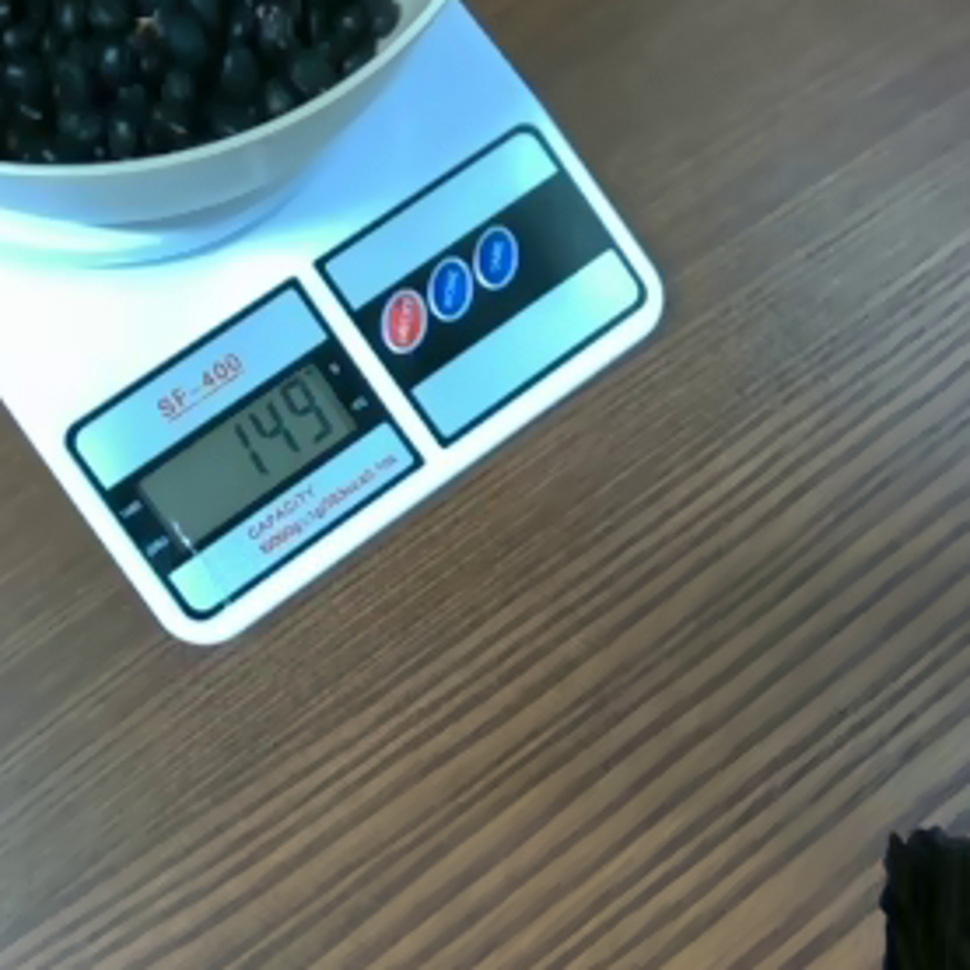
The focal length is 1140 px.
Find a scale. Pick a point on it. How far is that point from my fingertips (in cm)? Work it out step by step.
Where the fingertips would meet: at (377, 886), depth ≈ 9.5 cm
Scale: at (264, 362), depth ≈ 27.3 cm
Forward = object depth - fingertip depth = 27.3 - 9.5 = 17.8 cm
Right of the fingertips ≈ -2.9 cm
Down from the fingertips ≈ -6.3 cm
Distance = √(forward² + right² + down²) = √(17.8² + (-2.9)² + (-6.3)²) = 19.1 cm
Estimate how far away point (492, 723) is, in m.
0.286
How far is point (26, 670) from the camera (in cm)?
27.7
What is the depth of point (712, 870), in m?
0.285
